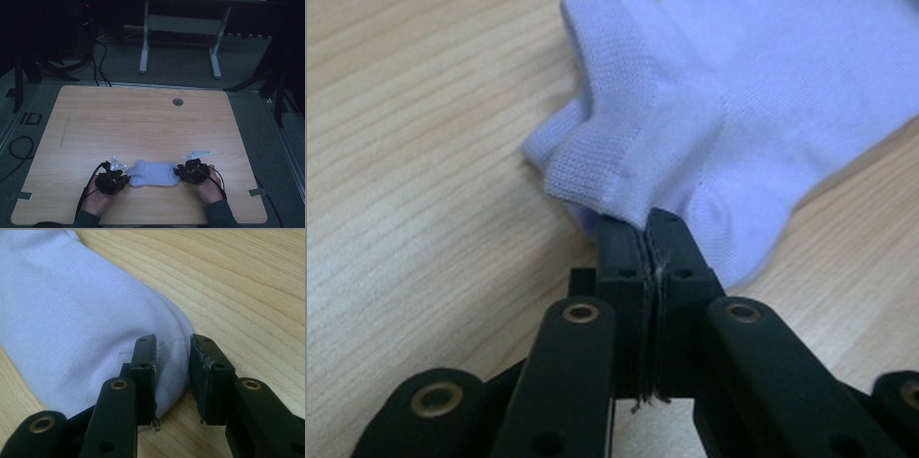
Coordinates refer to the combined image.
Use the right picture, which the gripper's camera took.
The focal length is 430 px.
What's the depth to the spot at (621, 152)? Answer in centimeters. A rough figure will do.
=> 10 cm
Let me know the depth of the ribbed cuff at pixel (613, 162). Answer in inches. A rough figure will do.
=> 4 in
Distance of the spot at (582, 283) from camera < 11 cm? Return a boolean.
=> true
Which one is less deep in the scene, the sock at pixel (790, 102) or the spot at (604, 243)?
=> the spot at (604, 243)
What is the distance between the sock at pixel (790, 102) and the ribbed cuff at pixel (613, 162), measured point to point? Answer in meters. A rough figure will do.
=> 0.07 m
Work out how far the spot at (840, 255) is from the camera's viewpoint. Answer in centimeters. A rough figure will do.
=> 14 cm
